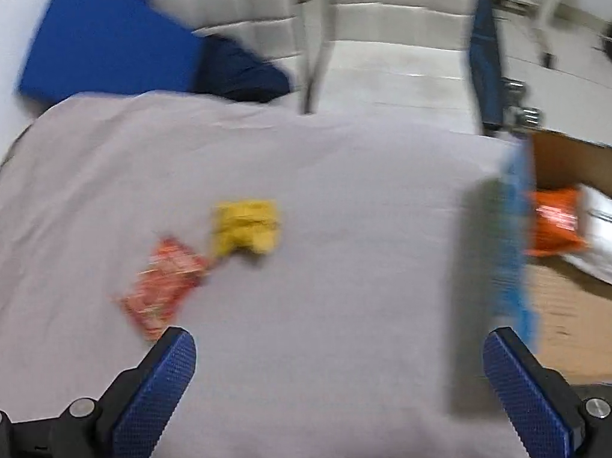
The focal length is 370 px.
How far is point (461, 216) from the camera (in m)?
0.439
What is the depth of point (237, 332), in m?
0.386
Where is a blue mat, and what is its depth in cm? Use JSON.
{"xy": [106, 38], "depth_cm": 57.2}
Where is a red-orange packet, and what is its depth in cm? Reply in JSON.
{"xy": [162, 285], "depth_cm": 39.0}
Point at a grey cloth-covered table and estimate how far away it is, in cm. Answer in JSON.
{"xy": [323, 236], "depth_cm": 43.0}
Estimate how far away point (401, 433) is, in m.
0.341
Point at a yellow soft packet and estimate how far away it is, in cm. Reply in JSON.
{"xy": [248, 226], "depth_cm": 41.6}
